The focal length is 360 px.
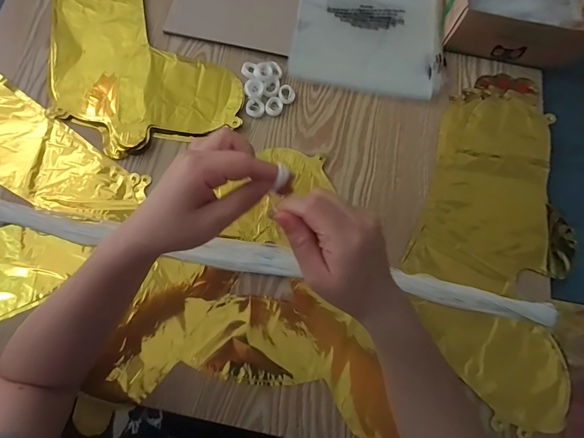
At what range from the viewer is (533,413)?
0.437 m

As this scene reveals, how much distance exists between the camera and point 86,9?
502 mm

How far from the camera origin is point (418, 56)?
550 millimetres

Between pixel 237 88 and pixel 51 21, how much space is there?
0.289 metres

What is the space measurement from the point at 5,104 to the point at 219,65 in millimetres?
291

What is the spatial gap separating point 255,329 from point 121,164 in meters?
0.271

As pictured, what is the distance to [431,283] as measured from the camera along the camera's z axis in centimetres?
44.8

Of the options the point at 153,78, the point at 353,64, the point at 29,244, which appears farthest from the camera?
the point at 353,64

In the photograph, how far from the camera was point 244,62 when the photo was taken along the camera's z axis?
0.517 m

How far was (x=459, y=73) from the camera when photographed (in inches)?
22.19

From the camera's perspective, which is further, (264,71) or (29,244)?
(264,71)

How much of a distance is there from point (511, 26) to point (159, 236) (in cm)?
54.4

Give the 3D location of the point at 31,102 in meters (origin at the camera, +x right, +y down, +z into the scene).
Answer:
(-0.352, -0.158, 0.456)

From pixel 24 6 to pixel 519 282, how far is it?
0.776 metres

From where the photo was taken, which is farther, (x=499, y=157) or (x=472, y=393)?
(x=499, y=157)

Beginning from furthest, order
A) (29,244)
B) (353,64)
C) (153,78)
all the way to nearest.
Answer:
1. (353,64)
2. (153,78)
3. (29,244)

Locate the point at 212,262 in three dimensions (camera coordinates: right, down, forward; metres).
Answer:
(-0.096, 0.053, 0.427)

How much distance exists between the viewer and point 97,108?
0.464 m

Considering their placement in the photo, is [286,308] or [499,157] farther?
[499,157]

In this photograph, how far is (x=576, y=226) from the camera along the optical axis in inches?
21.50

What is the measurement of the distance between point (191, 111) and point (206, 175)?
0.290 m

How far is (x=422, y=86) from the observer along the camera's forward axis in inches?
21.09

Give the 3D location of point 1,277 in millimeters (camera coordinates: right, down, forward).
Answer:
(-344, 69, 396)
